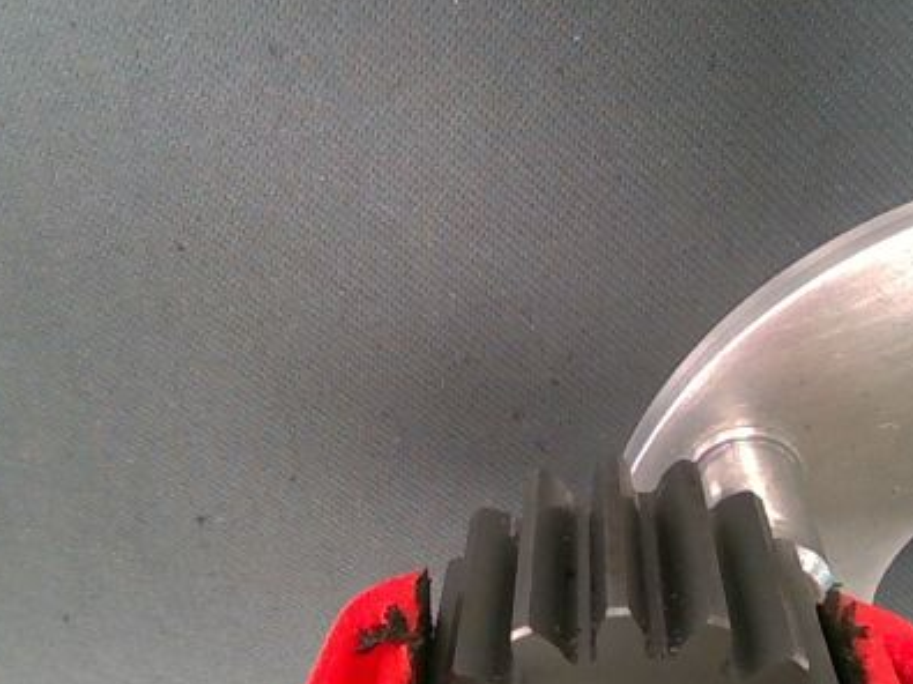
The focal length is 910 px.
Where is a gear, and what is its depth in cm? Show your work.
Location: (632, 643)
Edges: (433, 678), (833, 678)
Apparent span = 833 - 433 = 400 px
Actual span ~ 3.6 cm
Distance from the camera = focal length * actual span / apparent span = 910 * 3.6 / 400 = 8.2 cm
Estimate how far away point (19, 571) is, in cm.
16.3
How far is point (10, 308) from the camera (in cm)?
13.6
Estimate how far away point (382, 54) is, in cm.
11.5
